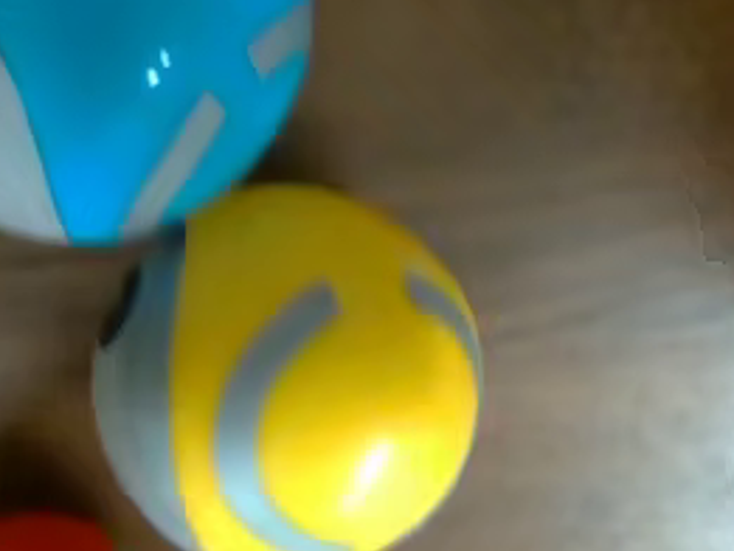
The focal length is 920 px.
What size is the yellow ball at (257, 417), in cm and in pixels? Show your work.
Real size ≈ 5.6 cm
Opposite edges: (153, 522), (426, 249)
Apparent size = sqrt((426 - 153)^2 + (522 - 249)^2) = 386 px
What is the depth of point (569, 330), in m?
0.18
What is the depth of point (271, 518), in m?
0.12
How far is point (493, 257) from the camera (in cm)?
17.6
